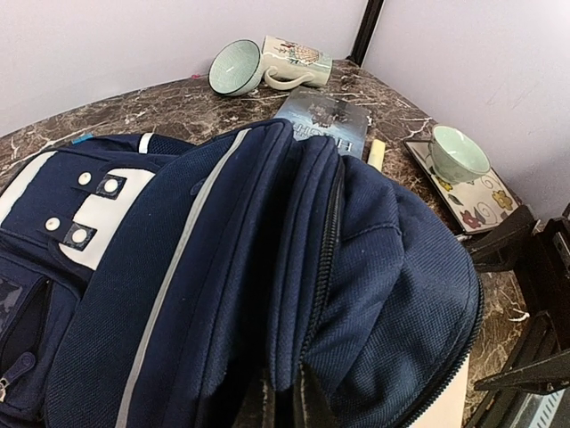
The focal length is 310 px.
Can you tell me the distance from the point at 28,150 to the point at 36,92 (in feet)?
0.40

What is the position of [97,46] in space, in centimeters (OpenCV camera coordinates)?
(-31.6, -29.6, 41.7)

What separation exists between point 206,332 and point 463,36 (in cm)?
79.4

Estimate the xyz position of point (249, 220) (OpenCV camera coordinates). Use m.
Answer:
(-0.009, 0.002, 0.103)

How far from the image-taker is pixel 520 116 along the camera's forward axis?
0.50m

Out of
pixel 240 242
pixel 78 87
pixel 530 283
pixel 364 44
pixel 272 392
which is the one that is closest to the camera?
pixel 272 392

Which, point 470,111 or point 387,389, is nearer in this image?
point 387,389

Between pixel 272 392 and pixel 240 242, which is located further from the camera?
pixel 240 242

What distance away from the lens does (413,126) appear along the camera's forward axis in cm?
58.4

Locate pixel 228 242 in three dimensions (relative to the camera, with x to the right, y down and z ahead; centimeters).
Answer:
(-1.6, 0.9, 10.2)

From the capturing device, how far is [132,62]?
0.48 metres

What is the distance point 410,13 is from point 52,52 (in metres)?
0.81

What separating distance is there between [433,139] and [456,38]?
0.38m

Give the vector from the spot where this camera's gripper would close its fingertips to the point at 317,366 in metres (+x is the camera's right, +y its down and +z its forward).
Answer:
(0.010, -0.008, -0.007)

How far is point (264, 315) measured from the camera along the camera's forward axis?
0.09 m

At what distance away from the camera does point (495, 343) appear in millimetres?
295

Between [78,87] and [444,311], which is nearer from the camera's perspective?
[444,311]

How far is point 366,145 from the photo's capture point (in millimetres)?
498

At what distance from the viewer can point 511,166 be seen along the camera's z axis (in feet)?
1.84

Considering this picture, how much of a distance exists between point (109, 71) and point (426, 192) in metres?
0.59

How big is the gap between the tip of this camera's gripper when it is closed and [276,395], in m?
0.02

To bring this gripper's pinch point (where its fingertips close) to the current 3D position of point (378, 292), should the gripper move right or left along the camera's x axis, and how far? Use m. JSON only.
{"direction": "right", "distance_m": 0.030}

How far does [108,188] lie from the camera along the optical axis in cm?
25.1

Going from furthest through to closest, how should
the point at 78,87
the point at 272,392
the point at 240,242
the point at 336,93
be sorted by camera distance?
the point at 336,93 → the point at 78,87 → the point at 240,242 → the point at 272,392

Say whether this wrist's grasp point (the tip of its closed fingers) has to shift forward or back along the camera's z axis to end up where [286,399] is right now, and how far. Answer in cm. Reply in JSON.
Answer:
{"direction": "back", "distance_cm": 1.8}

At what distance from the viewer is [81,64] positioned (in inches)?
16.51

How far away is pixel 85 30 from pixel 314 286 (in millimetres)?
557
